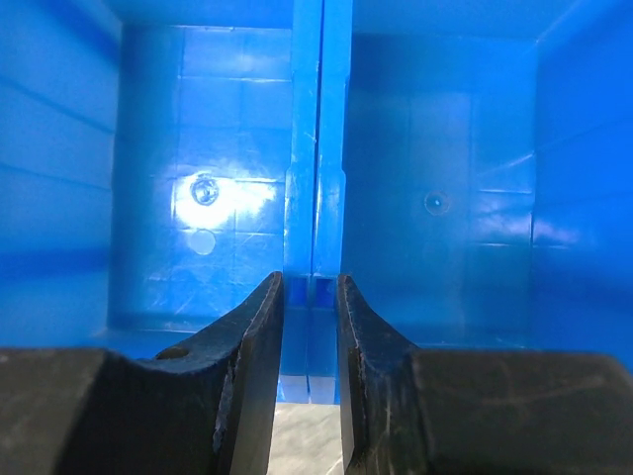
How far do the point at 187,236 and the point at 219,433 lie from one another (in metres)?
0.193

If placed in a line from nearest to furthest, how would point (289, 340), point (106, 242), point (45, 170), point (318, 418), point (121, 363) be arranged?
1. point (121, 363)
2. point (289, 340)
3. point (45, 170)
4. point (106, 242)
5. point (318, 418)

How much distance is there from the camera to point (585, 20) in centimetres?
19.6

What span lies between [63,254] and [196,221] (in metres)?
0.072

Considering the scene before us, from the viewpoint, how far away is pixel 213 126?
0.242 m

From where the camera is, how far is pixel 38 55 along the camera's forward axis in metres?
0.181

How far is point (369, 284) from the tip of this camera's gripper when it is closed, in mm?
100

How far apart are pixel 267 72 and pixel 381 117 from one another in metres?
0.075

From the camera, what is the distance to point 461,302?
23.9 cm

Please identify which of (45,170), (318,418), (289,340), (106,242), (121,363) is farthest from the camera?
(318,418)

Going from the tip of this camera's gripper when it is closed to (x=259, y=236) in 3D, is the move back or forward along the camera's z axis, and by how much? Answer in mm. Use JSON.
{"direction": "forward", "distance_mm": 90}

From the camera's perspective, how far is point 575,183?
0.202m

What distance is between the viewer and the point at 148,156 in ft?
0.794

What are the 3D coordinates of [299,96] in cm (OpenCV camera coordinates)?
(-1.0, -5.5, 15.3)

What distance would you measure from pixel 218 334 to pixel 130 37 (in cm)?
23.7

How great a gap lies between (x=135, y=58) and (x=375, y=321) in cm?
23.8

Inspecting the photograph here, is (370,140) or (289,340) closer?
(289,340)

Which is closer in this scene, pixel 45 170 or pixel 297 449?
pixel 45 170

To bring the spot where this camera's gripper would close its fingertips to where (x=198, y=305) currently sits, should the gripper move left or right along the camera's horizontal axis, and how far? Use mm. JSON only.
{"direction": "left", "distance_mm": 73}

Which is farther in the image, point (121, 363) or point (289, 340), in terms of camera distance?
point (289, 340)

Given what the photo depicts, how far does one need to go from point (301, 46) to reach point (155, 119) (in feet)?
0.436

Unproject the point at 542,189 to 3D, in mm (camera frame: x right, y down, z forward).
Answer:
(130, -28, 231)

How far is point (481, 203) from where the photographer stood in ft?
0.784

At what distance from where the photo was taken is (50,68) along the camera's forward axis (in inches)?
7.44

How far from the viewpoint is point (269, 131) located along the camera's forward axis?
0.782 ft

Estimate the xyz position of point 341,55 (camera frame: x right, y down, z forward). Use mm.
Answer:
(7, -70, 151)

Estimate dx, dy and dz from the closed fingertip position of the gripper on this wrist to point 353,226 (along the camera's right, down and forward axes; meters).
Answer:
(0.023, -0.024, 0.094)
